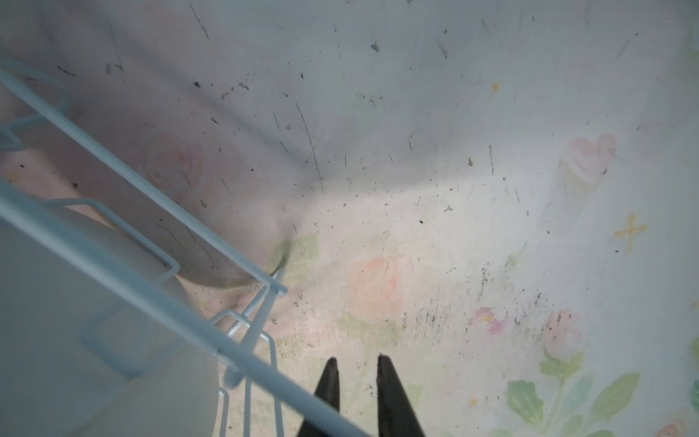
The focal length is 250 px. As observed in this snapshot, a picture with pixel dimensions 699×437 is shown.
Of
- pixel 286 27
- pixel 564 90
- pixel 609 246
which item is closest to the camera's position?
pixel 286 27

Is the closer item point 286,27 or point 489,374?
point 286,27

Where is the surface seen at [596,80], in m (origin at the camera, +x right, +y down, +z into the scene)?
(0.160, -0.093, 0.164)

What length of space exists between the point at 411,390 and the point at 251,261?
0.157 metres

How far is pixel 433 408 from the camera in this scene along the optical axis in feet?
0.667

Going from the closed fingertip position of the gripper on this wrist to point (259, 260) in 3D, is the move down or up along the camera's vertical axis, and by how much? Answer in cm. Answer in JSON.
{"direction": "up", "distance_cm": 3.0}

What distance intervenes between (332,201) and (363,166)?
3.0 centimetres

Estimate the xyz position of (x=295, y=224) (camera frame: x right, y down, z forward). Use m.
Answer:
(-0.040, -0.002, 0.165)

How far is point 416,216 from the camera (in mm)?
171

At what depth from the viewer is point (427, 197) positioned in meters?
0.170

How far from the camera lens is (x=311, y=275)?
173 mm

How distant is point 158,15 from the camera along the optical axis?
137 mm

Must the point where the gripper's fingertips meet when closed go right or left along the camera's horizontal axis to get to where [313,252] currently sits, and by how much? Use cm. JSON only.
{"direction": "left", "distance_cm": 2.8}

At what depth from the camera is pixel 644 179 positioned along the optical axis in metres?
0.180

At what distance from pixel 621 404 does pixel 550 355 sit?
3.69 inches

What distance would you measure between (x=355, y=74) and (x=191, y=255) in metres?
0.152

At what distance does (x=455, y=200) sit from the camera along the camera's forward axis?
17.2 centimetres

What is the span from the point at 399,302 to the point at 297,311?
0.243ft

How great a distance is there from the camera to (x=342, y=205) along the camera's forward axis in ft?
0.543

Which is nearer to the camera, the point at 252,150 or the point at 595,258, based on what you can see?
the point at 252,150

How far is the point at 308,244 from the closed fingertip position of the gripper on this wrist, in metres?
0.090

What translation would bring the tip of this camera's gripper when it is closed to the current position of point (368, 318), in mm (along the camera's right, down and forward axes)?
(11, 11, 89)

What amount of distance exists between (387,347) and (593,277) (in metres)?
0.170

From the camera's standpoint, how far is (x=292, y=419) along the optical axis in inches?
7.64

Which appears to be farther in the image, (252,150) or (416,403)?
(416,403)

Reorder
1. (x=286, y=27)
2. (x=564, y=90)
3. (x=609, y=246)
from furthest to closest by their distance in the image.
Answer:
(x=609, y=246), (x=564, y=90), (x=286, y=27)

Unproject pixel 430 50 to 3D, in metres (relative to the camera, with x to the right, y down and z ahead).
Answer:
(0.046, -0.103, 0.152)
